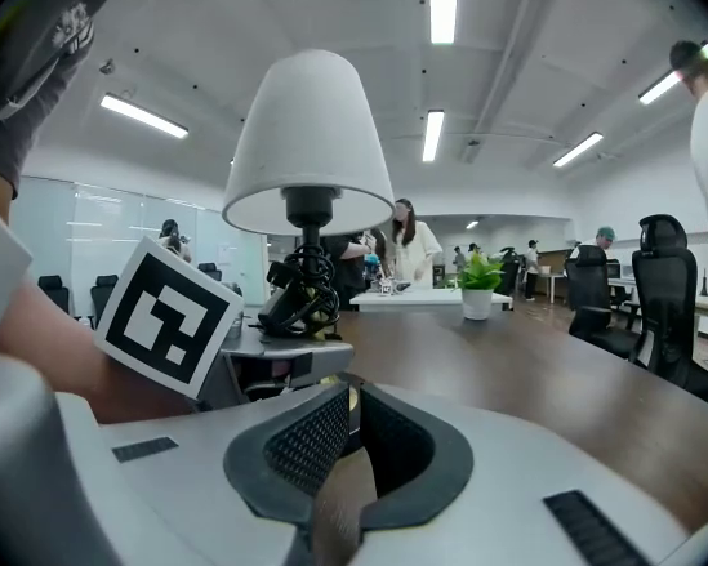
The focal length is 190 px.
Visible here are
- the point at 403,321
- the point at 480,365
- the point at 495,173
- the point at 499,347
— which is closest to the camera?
the point at 480,365

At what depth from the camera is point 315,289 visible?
0.176 meters

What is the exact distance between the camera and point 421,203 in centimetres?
401.1

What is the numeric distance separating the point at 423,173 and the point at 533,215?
2848mm

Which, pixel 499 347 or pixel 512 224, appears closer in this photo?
pixel 499 347

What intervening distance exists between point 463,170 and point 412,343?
4.761 m

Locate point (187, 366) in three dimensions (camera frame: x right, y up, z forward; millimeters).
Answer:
(-88, -44, 80)

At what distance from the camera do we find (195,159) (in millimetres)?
2788

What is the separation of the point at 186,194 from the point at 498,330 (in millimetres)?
4496

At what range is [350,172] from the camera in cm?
12.0

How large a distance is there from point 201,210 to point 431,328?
4278mm

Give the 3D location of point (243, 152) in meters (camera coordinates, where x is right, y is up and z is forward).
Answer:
(-0.085, 0.099, 0.122)

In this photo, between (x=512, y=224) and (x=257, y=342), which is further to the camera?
(x=512, y=224)

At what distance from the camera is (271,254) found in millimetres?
4977

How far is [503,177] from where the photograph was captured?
3.452m

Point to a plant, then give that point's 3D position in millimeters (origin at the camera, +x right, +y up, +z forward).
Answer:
(479, 272), at (381, 32, 531)

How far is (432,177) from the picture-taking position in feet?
12.583

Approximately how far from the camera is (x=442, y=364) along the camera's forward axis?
0.316 meters
